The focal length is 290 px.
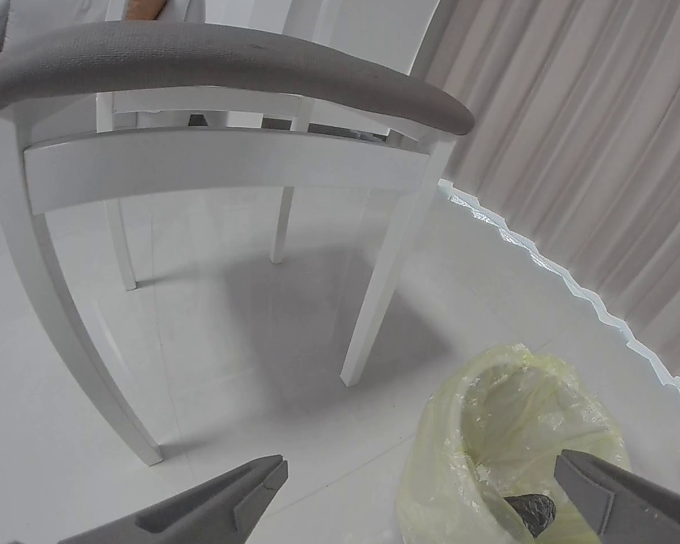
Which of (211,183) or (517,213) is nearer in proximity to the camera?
(211,183)

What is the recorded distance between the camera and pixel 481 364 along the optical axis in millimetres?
265

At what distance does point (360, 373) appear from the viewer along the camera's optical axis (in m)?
0.48

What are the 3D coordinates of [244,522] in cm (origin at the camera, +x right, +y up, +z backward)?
(-3.1, -6.8, -6.6)

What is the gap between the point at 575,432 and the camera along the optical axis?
0.804ft

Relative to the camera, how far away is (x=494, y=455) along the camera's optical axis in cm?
31.9

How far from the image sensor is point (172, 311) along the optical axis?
55.4 cm

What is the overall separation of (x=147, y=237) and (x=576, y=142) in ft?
5.38

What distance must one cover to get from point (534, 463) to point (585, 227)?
122.5cm

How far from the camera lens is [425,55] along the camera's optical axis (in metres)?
1.71

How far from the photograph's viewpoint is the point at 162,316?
539 mm

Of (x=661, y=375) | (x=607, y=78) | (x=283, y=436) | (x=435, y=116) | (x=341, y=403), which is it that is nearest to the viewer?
(x=435, y=116)

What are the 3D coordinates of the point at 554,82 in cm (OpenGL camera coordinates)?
(94.7, 96.6, -105.4)

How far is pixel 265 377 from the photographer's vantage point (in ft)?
1.57

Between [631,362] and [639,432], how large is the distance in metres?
0.39

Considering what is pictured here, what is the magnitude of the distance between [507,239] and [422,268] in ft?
2.44

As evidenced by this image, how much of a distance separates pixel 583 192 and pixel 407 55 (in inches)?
57.22

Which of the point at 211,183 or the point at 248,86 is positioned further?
the point at 211,183

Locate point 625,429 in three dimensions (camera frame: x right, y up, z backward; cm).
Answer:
(74.1, -40.6, -46.8)

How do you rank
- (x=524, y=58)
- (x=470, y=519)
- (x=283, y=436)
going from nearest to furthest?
(x=470, y=519)
(x=283, y=436)
(x=524, y=58)

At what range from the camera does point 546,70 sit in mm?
1070

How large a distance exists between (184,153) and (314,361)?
0.42m
